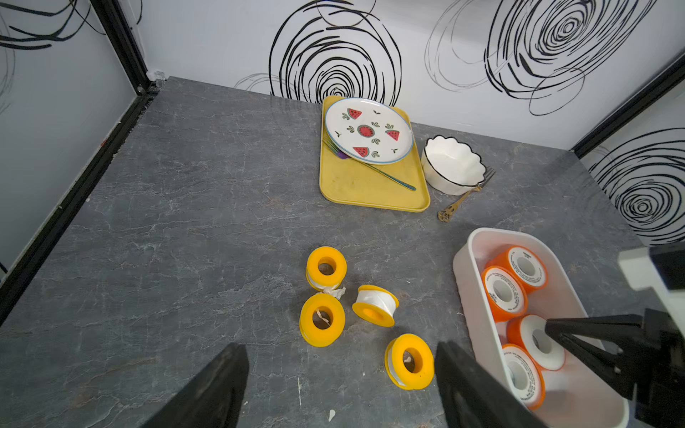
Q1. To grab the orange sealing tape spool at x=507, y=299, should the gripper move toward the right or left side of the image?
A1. Right.

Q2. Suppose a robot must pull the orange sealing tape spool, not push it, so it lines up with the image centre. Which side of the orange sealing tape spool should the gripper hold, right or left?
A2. Left.

